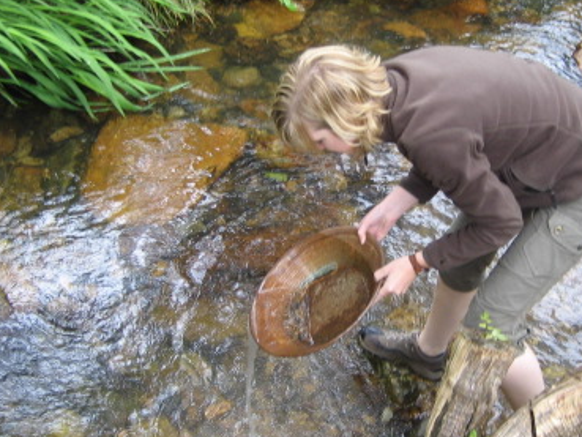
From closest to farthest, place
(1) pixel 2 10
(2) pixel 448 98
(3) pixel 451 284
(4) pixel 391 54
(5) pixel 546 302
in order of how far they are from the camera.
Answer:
1. (2) pixel 448 98
2. (3) pixel 451 284
3. (5) pixel 546 302
4. (1) pixel 2 10
5. (4) pixel 391 54

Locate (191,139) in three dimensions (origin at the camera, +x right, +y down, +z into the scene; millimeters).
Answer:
(-493, -399, 3709)

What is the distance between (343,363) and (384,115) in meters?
1.35

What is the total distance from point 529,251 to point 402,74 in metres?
0.66

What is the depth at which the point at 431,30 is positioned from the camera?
171 inches

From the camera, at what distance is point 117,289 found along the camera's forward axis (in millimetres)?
3093

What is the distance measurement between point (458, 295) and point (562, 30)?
8.71 feet

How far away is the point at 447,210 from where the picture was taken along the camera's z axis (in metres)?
3.33

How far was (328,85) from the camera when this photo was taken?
1.70m

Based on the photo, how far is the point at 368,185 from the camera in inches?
137

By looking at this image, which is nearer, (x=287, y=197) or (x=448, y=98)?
(x=448, y=98)

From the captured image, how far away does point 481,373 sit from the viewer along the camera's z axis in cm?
194

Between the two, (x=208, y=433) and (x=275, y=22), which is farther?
(x=275, y=22)

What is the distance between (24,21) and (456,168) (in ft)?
8.54

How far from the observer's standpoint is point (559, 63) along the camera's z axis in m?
4.05

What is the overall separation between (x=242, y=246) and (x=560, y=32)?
249 cm

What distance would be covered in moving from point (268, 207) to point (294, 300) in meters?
0.91

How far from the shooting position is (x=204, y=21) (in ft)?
14.1

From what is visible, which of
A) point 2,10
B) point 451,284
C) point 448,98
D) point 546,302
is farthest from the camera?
point 2,10

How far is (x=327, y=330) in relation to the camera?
8.49ft

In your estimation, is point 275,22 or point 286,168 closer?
point 286,168

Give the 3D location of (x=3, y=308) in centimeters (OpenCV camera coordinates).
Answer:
(-112, 35, 304)

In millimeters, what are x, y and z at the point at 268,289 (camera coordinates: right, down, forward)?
(-69, 235, 2457)
